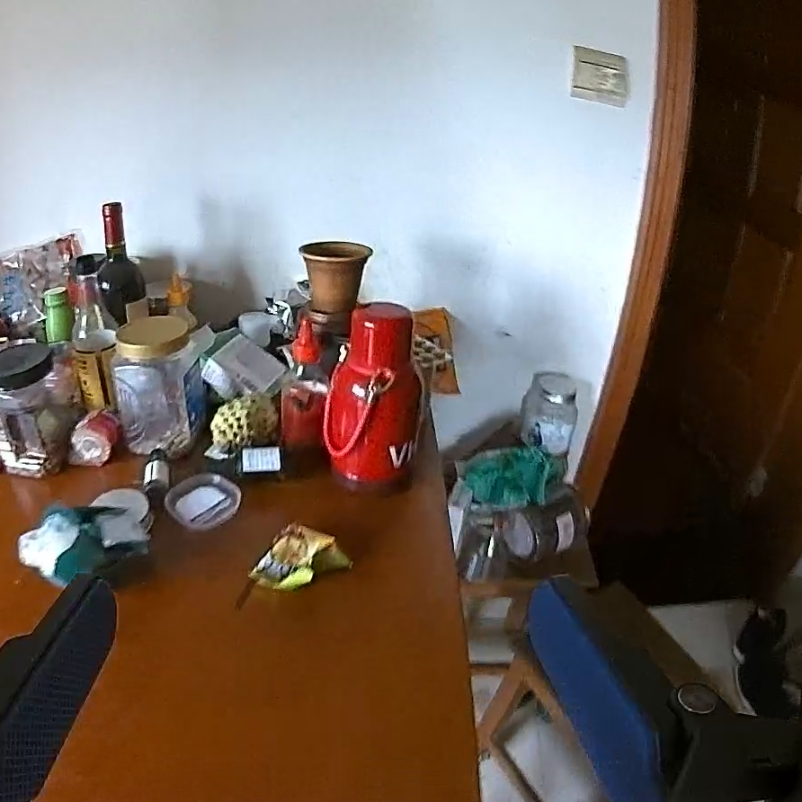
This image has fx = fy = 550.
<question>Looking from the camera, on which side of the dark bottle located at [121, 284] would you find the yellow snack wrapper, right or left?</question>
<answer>right</answer>
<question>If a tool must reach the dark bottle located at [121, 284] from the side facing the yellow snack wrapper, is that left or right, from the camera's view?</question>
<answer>right</answer>
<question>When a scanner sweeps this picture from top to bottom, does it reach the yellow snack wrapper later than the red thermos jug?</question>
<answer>yes</answer>
